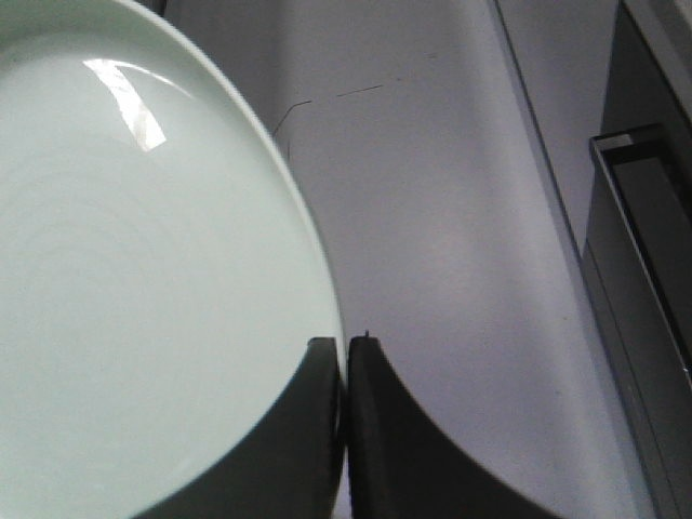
pixel of the plate = (x=141, y=292)
depth offset the spot at (x=591, y=371) relative to the spot at (x=385, y=439) = 104 centimetres.
measured depth of the spot at (x=461, y=396) = 119 centimetres.
